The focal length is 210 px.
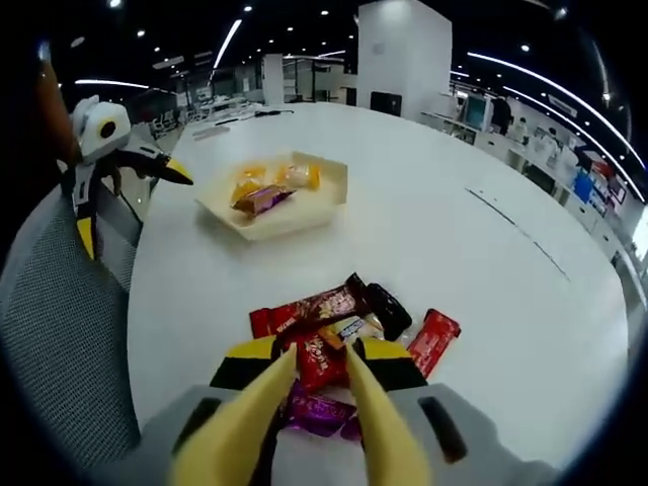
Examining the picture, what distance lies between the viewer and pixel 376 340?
9.7 cm

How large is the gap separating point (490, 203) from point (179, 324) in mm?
522

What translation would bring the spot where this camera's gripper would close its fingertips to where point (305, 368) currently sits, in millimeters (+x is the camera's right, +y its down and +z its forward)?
(-21, 23, -7)

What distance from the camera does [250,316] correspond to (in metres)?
0.16

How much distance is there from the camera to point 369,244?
0.23 metres

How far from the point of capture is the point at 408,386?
0.06 meters

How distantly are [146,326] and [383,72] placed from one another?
3.37 meters

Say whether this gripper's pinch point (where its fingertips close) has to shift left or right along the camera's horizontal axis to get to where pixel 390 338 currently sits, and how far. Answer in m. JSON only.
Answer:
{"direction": "right", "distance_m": 0.042}

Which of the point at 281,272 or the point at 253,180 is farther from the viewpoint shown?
the point at 253,180

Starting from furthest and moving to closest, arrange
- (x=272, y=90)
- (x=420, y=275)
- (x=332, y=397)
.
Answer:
(x=272, y=90) → (x=420, y=275) → (x=332, y=397)

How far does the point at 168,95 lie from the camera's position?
12.985 ft

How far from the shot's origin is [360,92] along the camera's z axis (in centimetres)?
265.3

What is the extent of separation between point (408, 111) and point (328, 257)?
2.89m

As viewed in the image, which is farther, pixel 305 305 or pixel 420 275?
pixel 420 275

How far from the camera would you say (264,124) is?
2.495ft

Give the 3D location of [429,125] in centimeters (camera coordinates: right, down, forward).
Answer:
(150.6, -166.1, 231.7)

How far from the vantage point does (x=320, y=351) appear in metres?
0.13

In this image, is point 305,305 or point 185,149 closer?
point 305,305

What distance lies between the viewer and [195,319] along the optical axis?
157mm

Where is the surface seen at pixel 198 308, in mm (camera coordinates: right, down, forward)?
(-110, 57, 166)

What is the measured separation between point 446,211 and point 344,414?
306 millimetres

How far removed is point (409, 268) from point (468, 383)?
0.13 meters

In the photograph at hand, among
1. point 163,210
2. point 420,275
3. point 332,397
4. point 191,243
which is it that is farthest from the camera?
point 163,210

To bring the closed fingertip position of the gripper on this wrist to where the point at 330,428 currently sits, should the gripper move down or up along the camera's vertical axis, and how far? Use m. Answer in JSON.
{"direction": "down", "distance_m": 0.047}

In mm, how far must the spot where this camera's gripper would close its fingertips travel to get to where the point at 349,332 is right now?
18

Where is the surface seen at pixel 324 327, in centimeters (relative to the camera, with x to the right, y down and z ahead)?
(0.3, 5.9, 14.5)

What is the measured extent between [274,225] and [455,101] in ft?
9.28
